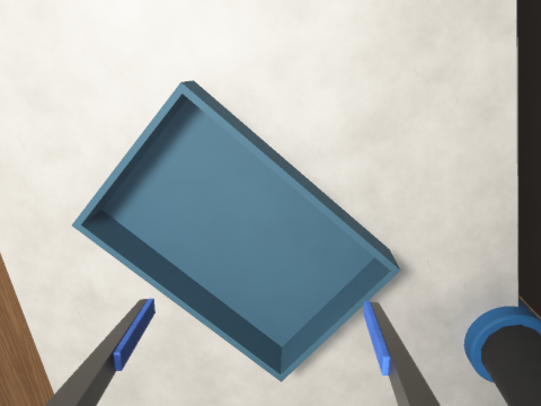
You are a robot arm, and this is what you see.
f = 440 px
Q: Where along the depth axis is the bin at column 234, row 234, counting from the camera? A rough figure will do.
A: 46 centimeters
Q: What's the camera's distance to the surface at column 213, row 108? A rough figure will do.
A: 38 centimeters
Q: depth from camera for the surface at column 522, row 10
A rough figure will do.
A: 80 centimeters
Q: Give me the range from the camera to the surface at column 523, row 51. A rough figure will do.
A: 81 centimeters
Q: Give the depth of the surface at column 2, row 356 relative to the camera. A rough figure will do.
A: 132 centimeters
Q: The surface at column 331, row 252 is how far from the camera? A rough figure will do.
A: 46 centimeters
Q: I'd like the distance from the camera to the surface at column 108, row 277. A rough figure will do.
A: 49 centimeters
